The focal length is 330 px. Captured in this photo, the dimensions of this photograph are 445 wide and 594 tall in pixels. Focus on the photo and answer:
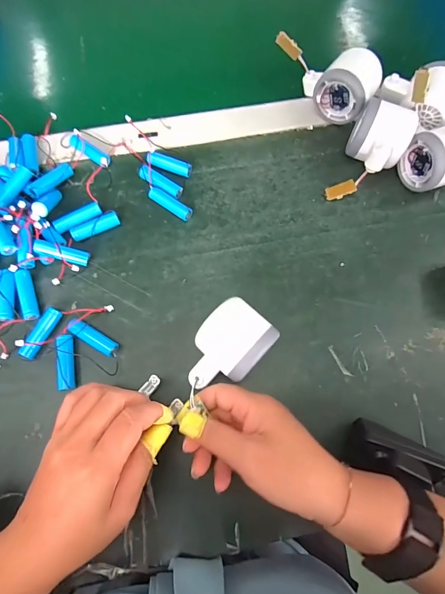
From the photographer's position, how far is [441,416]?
30.4 centimetres

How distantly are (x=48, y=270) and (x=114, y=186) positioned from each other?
0.384 ft

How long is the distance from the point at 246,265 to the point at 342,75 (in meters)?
0.226

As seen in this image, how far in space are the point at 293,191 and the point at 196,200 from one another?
0.362 feet

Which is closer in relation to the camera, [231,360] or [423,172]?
[231,360]

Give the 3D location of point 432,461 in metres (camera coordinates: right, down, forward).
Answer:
(0.166, 0.130, 0.260)

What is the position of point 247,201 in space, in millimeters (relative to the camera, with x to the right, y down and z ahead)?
(28, -108, 369)

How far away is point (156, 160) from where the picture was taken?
1.193ft

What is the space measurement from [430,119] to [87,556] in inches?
19.88

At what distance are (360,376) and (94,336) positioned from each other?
0.839 ft

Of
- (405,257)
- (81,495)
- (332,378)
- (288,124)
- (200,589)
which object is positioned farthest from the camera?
(288,124)

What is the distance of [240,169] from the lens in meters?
0.382

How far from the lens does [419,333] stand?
1.068 ft

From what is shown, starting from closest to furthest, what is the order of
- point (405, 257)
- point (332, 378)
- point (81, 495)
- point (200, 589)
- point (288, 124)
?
point (81, 495), point (200, 589), point (332, 378), point (405, 257), point (288, 124)

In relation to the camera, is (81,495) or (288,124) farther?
(288,124)

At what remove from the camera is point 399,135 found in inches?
13.30

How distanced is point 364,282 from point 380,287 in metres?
0.016

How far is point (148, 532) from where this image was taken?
0.895 feet

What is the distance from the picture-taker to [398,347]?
0.322m

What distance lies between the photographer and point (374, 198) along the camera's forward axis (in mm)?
371

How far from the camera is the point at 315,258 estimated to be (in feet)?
1.141

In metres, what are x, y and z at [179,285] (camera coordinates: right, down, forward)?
(-0.045, -0.012, 0.340)

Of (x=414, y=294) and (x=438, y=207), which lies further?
(x=438, y=207)
